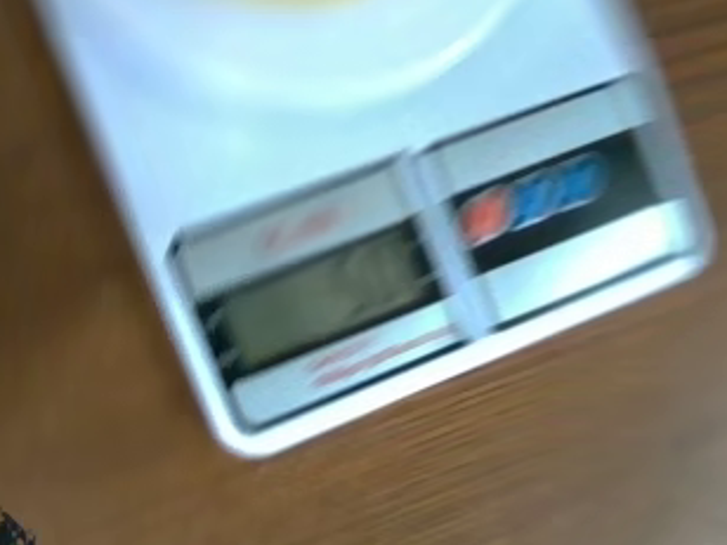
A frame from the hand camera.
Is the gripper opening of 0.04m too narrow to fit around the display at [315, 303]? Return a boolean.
False
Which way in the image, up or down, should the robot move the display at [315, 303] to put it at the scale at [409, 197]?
Up.
